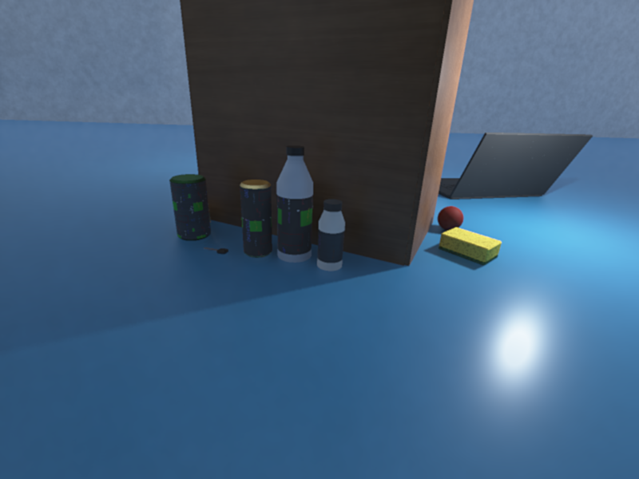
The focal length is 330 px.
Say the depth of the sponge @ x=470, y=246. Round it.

Maybe 62 cm.

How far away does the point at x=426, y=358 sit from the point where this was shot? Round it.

Around 38 cm.

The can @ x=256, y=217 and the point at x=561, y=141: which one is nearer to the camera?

The can @ x=256, y=217, I think.

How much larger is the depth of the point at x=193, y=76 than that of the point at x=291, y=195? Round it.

Around 12 cm, I think.

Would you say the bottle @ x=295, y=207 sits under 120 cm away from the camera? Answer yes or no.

Yes.

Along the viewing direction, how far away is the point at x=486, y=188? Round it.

Approximately 102 cm.

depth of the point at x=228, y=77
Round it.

Roughly 62 cm from the viewpoint.

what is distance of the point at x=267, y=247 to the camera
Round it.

Somewhere near 60 cm.

